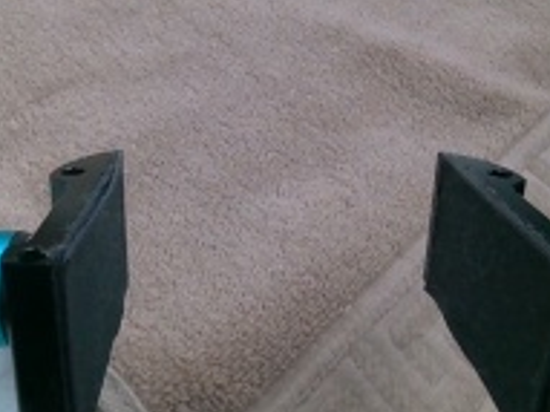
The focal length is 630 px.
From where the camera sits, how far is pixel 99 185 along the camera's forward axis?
9.0 cm

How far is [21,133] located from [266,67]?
90 millimetres

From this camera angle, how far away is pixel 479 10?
0.269 metres

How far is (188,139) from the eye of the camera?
0.650 ft

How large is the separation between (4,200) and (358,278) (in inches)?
4.04

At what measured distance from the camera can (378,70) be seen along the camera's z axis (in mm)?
237

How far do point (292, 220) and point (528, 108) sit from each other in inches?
4.29

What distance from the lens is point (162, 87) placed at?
0.686ft

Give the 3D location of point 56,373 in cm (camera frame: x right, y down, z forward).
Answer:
(-2.6, 2.0, 7.2)

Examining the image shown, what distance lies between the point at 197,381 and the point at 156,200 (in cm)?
5.5

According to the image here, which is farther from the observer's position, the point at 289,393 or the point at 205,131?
the point at 205,131

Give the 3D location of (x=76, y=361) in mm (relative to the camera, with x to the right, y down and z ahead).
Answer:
(-24, 19, 75)

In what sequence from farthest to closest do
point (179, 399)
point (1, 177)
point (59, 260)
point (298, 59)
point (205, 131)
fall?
point (298, 59) > point (205, 131) > point (1, 177) > point (179, 399) > point (59, 260)

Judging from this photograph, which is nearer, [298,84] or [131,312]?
[131,312]

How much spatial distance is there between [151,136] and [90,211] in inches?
4.55

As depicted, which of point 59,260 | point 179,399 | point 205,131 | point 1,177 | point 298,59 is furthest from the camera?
point 298,59

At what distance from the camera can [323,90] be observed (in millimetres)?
226

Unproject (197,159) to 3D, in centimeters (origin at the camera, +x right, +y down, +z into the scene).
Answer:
(-2.5, -1.5, 19.5)

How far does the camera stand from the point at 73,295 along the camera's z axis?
74mm

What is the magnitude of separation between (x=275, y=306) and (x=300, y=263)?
0.053 ft

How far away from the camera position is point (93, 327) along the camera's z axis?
82mm

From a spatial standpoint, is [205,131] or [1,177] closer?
[1,177]

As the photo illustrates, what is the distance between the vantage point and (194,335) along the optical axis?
0.163 meters
